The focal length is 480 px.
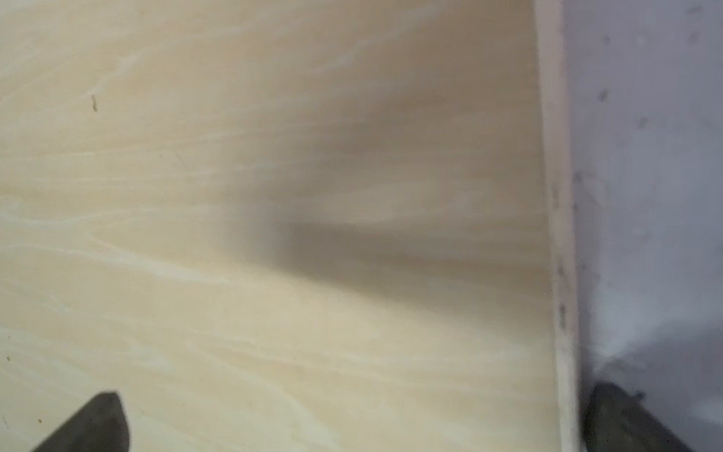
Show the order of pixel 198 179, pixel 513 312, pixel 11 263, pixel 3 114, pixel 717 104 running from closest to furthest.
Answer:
pixel 717 104 < pixel 513 312 < pixel 198 179 < pixel 3 114 < pixel 11 263

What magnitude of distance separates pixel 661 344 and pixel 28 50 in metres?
0.18

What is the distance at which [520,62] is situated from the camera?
0.269ft

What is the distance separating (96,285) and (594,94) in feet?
0.53

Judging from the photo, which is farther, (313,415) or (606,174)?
(313,415)

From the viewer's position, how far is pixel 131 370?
0.18 m

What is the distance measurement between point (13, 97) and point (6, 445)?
20.3 centimetres

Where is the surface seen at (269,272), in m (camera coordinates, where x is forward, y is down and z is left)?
(0.128, 0.010, 0.024)

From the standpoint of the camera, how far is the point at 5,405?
25.3 cm

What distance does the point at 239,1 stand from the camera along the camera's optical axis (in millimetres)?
100

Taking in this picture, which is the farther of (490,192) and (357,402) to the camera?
(357,402)

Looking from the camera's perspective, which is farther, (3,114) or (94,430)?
(3,114)

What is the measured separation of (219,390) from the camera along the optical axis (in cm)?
15.7

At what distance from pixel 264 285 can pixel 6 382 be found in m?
0.19

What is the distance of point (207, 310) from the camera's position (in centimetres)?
14.5

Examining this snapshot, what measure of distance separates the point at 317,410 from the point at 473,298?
0.194ft

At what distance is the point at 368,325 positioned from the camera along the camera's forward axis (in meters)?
0.12

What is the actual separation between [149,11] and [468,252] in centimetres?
9.2

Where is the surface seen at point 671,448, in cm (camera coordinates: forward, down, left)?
(8.2, 3.1, -4.8)

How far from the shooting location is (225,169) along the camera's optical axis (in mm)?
121

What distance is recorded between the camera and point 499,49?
0.271ft

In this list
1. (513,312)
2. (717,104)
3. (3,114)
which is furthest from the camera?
(3,114)

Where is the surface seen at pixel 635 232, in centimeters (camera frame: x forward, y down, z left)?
(8.8, 0.0, -4.9)
